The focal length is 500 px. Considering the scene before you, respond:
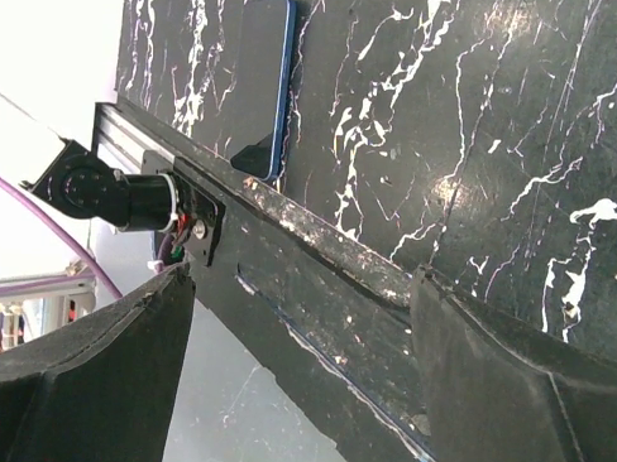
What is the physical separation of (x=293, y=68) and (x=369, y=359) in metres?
0.225

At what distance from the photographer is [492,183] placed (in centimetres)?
26.1

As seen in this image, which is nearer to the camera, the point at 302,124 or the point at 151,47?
the point at 302,124

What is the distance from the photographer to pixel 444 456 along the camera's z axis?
0.112 metres

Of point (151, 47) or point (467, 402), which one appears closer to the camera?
point (467, 402)

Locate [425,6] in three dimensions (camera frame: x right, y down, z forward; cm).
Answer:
(6.9, -13.2, 28.6)

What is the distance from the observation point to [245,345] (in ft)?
1.504

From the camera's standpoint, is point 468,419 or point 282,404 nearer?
point 468,419

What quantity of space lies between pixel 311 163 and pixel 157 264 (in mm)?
304

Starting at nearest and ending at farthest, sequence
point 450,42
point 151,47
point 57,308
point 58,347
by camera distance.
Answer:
point 58,347, point 450,42, point 151,47, point 57,308

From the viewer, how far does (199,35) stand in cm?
50.1

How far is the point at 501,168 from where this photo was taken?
25.6 cm

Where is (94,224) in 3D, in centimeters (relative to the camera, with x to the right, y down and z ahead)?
(-34.8, -1.2, 80.1)

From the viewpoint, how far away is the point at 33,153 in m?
0.440

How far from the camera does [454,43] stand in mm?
273

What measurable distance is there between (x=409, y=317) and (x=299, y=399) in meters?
0.137

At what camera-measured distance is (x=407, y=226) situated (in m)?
0.307

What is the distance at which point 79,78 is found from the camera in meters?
0.721

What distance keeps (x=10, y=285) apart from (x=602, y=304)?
795 millimetres

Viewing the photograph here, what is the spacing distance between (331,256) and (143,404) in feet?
0.882

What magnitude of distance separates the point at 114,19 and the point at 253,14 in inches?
15.54

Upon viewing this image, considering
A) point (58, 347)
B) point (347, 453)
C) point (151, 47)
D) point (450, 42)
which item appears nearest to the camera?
point (58, 347)

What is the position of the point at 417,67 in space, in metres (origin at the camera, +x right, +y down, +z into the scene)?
(0.065, -0.098, 0.293)
